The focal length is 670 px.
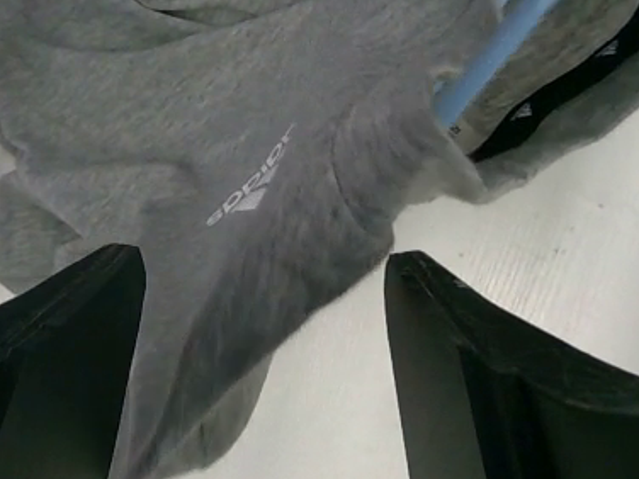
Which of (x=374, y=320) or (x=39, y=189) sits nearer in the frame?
(x=39, y=189)

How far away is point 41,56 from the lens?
1.079ft

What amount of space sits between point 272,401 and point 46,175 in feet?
0.575

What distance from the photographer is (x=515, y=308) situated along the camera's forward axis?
15.19 inches

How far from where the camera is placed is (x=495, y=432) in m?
0.080

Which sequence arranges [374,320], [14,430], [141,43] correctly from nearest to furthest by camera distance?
[14,430]
[141,43]
[374,320]

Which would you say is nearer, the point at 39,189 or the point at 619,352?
the point at 39,189

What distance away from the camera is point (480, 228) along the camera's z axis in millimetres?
377

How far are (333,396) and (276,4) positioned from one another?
217 millimetres

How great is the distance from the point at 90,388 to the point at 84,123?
25.5 cm

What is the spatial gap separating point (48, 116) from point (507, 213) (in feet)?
0.839

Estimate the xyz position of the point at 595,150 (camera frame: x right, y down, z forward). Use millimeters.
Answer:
(154, -50, 376)

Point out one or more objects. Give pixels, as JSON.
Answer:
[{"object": "shirt", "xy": [242, 264]}]

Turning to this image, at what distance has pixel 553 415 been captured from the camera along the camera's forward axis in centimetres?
6.3

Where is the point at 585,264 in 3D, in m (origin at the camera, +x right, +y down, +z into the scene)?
(0.150, 0.013, 0.385)

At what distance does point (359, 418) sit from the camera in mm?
388

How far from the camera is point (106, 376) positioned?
0.406ft

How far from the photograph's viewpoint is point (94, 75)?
329 millimetres
